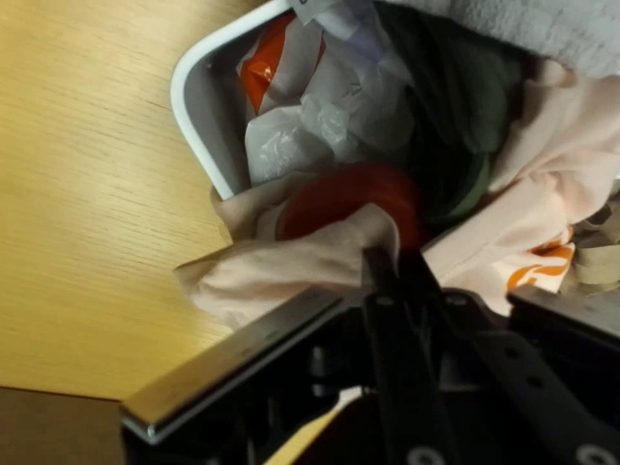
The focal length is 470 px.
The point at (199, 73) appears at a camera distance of 8 inches.
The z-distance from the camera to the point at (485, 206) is 7 inches.
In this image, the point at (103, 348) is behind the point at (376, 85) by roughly 9 inches.
